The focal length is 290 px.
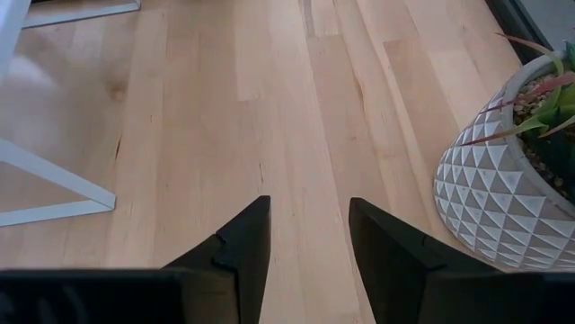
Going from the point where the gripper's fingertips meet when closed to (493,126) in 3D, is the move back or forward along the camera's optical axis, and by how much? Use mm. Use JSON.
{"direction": "forward", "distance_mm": 75}

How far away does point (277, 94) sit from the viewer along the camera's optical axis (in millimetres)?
345

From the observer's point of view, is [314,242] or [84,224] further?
[84,224]

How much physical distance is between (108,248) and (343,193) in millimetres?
240

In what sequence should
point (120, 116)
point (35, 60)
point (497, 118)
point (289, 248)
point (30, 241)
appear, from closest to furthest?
1. point (497, 118)
2. point (289, 248)
3. point (30, 241)
4. point (120, 116)
5. point (35, 60)

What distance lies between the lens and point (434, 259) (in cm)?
6.3

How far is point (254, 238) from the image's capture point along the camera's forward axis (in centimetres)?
7.3

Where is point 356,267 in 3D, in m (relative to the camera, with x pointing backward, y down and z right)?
(-0.261, 0.096, 0.063)

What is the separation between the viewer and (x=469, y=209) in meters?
0.221

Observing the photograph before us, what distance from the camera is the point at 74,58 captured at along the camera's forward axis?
399mm

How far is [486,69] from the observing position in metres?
0.333

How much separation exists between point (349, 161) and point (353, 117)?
5.4 cm

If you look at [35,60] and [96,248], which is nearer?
[96,248]

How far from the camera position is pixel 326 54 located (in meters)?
0.362

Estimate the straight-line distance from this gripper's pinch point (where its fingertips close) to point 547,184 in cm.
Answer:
13.8

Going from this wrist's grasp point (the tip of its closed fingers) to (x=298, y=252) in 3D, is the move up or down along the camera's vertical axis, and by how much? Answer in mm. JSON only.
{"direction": "down", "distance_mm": 66}

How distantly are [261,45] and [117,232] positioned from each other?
276mm

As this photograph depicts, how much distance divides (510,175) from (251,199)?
0.212 meters

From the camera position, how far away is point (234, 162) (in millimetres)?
314

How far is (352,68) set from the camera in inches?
13.77

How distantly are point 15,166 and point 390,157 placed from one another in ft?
1.023

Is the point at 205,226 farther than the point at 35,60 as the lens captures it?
No

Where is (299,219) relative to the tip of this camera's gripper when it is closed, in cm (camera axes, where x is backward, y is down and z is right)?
(-17.4, 3.8, 0.2)

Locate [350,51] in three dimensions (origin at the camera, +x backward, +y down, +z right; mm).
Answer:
(-361, -135, 80)

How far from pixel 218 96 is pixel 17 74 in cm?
29.4

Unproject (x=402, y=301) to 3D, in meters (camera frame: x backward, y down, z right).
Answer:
(-0.069, 0.033, 0.028)

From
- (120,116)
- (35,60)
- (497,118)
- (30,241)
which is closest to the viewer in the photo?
(497,118)
